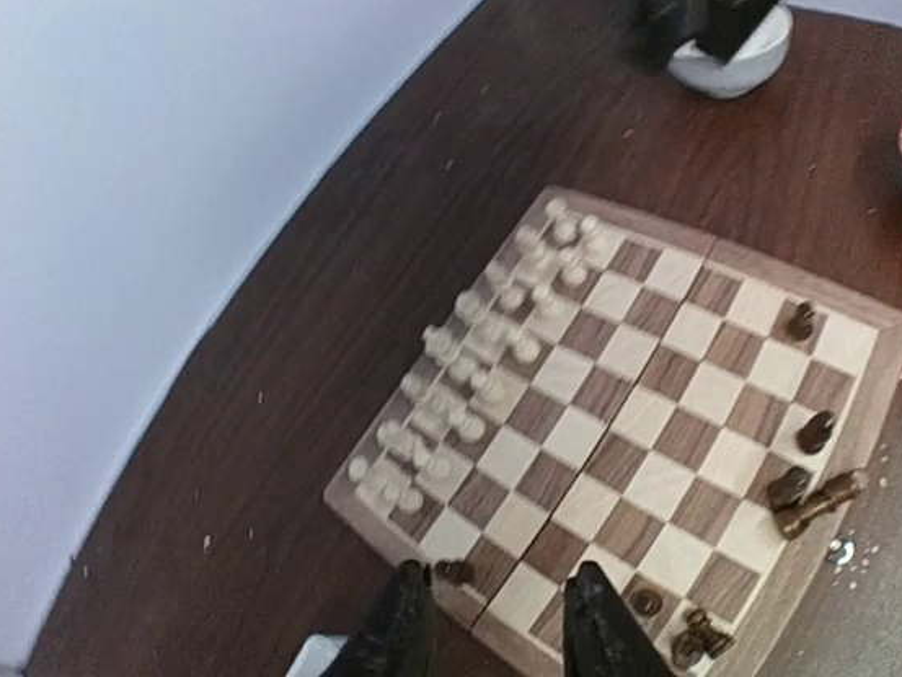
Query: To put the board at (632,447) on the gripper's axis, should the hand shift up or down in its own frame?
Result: In the gripper's frame, the vertical direction toward the board at (632,447) is down.
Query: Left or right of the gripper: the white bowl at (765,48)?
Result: Easy: right.
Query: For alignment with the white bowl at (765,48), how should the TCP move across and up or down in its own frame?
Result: Move the gripper 22.0 centimeters to the right and 11.9 centimeters up.
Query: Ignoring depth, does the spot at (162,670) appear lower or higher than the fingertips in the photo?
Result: In the photo, the spot at (162,670) appears lower than the fingertips.
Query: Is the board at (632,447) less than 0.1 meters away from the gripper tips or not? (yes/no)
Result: No.
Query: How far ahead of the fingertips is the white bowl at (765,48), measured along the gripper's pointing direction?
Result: 37.3 centimeters.
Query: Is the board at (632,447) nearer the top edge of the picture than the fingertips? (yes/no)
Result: Yes.
